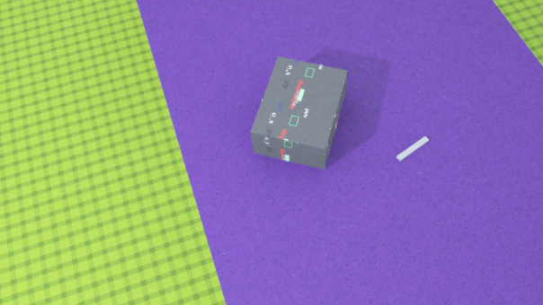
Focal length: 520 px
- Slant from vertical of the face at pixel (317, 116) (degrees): 90
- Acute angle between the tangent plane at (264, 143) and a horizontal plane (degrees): 90
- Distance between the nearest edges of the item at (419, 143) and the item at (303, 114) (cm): 10.3
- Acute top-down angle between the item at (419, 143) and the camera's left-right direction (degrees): 35
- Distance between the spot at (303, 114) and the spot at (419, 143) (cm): 19.3
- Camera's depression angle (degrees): 61
